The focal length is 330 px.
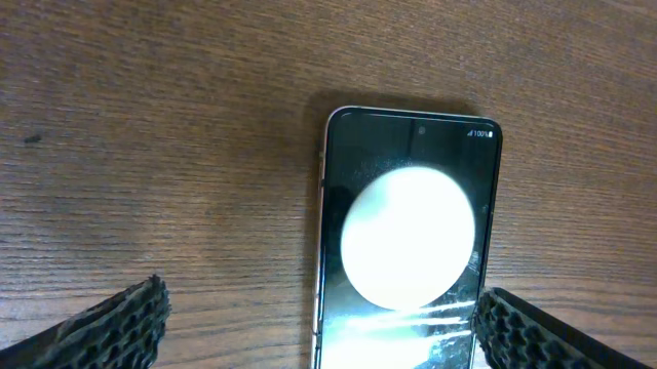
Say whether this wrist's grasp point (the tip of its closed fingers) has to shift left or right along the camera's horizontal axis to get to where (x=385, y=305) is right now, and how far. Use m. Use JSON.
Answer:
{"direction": "right", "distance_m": 0.023}

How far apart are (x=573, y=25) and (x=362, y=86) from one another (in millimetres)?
102

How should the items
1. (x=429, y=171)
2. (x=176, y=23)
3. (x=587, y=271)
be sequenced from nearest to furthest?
1. (x=176, y=23)
2. (x=429, y=171)
3. (x=587, y=271)

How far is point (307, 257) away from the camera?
126 mm

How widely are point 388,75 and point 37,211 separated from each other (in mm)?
125

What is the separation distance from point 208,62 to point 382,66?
2.41 inches

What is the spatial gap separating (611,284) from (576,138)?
0.081 m

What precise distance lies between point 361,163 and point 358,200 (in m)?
0.013

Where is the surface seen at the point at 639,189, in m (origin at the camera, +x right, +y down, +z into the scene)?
(0.157, 0.002, 0.167)

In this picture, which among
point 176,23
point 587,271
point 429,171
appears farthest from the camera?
point 587,271

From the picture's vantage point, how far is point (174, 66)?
106 mm

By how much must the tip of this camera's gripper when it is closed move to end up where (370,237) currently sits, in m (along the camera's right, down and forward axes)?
(0.016, -0.014, 0.028)

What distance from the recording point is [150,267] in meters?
0.112

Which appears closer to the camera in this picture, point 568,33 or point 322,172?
point 322,172

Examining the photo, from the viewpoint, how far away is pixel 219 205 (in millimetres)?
115

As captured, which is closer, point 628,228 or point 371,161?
point 371,161

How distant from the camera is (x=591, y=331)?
0.561 feet

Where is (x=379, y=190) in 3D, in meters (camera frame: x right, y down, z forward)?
(0.018, 0.002, 0.122)

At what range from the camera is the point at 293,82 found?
0.116 metres

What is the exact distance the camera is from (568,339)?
0.213 ft

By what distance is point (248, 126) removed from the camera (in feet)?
0.376

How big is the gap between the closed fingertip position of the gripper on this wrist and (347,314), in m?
0.035

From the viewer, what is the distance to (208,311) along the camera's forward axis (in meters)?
0.119

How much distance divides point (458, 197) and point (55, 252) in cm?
14.0

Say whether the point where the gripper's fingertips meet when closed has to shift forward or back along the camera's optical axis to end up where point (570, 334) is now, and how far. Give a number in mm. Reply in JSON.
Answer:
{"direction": "back", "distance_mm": 29}

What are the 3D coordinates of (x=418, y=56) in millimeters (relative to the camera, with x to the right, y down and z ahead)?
(34, -49, 127)

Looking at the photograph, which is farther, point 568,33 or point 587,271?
point 587,271
